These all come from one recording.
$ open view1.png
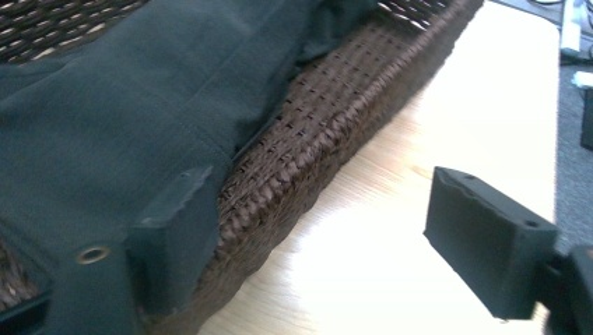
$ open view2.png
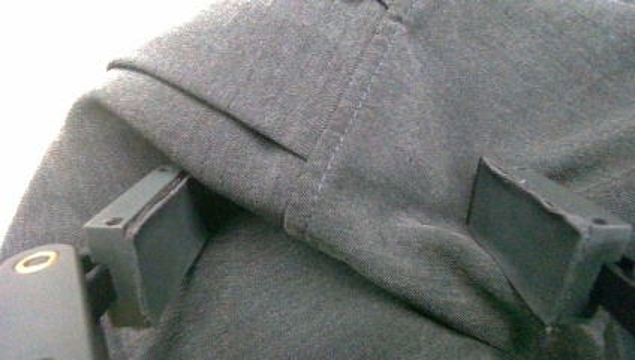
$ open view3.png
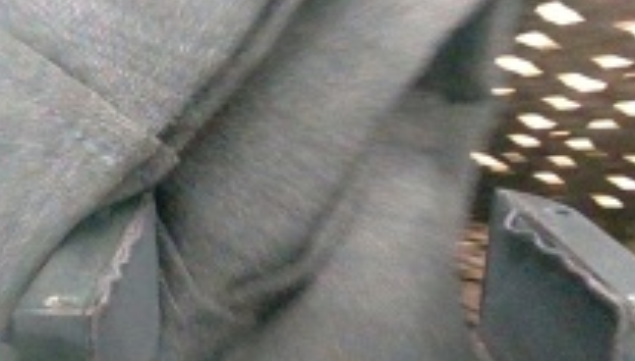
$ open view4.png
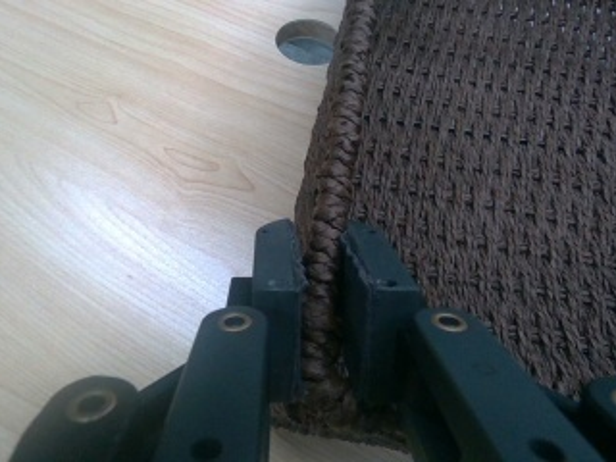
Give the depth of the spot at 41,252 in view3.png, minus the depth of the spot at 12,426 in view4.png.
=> -0.081 m
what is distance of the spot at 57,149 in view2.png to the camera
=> 0.093 m
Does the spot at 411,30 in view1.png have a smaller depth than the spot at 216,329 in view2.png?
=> Nope
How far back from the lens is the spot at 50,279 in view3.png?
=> 0.081 m
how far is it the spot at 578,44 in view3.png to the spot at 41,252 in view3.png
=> 0.133 m
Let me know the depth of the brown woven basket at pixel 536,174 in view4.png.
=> 0.226 m
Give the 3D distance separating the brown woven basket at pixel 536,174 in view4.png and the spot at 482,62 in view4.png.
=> 0.080 m
